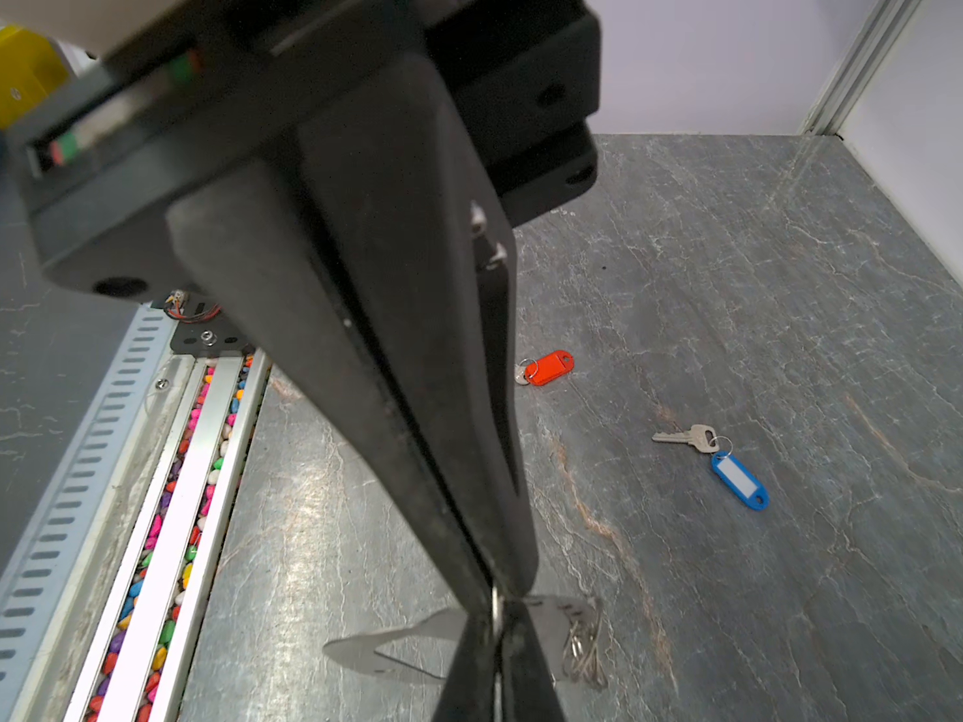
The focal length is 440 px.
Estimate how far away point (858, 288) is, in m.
0.46
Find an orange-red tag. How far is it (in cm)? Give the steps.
Location: (554, 365)
Edges: (525, 380), (572, 356)
Span in pixels = sqrt((572 - 525)^2 + (380 - 356)^2) = 53 px
Real span ≈ 4.8 cm
Distance from the camera = focal length * real span / span in pixels = 440 * 4.8 / 53 = 39.8 cm
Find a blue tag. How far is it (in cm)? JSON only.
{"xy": [724, 466], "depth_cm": 34.6}
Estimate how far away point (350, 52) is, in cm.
6.0
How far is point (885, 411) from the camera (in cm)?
38.3
